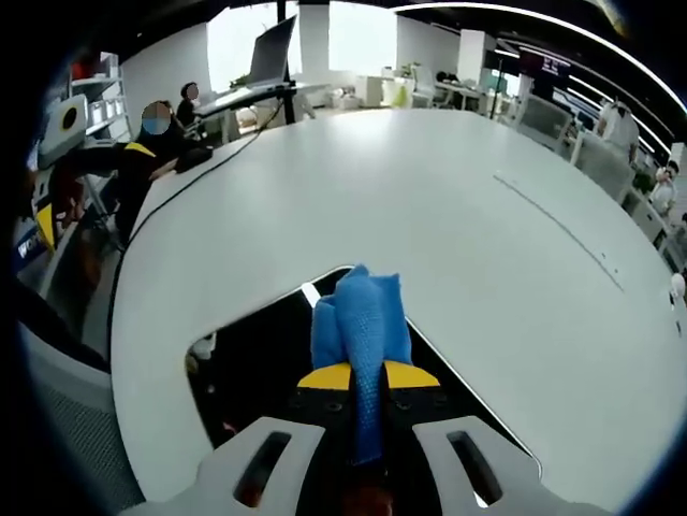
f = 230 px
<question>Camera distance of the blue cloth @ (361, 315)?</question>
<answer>Estimated at 12 centimetres.</answer>
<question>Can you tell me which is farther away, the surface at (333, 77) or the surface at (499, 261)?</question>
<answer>Looks like the surface at (333, 77).</answer>
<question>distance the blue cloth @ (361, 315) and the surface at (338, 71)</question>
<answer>Somewhere around 505 centimetres.</answer>
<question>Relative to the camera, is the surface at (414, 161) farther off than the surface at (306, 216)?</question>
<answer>yes</answer>
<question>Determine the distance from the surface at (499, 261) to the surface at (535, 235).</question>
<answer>~9 centimetres</answer>
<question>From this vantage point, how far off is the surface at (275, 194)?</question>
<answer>Roughly 26 centimetres.</answer>
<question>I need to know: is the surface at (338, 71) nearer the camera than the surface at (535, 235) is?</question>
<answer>no</answer>
